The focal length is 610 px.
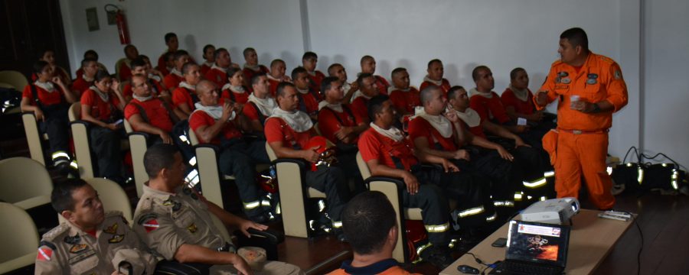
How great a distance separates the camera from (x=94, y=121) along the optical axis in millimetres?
5848

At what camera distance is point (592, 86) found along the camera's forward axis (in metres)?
4.18

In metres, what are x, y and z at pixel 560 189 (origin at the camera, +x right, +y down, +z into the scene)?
(1.54, 0.38, 4.38)

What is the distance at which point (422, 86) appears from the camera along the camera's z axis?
22.4 ft

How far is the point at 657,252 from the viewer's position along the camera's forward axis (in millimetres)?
4133

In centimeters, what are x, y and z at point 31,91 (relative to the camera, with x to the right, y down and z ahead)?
(-334, -49, 652)

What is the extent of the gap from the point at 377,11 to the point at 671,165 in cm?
385

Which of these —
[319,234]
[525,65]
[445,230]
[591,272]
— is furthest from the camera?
[525,65]

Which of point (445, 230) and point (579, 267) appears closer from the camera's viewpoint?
point (579, 267)

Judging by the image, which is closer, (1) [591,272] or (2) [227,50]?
(1) [591,272]

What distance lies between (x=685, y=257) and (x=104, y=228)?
3.57 meters

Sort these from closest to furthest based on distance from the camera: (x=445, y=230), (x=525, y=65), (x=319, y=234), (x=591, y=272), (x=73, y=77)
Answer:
1. (x=591, y=272)
2. (x=445, y=230)
3. (x=319, y=234)
4. (x=525, y=65)
5. (x=73, y=77)

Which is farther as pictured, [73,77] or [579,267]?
[73,77]

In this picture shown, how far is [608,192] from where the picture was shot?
435 cm

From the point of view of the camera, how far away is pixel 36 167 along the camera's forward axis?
4035 millimetres

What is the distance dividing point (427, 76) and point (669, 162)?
2640 millimetres

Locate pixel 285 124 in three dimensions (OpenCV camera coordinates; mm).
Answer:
(-473, -101, 4879)

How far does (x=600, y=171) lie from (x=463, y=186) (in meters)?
0.96

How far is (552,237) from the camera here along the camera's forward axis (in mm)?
2684

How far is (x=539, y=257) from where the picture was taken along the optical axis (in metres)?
2.65

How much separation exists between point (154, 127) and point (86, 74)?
2280 mm

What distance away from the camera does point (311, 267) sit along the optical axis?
13.2 feet

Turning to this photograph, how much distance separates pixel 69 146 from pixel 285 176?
2929 mm
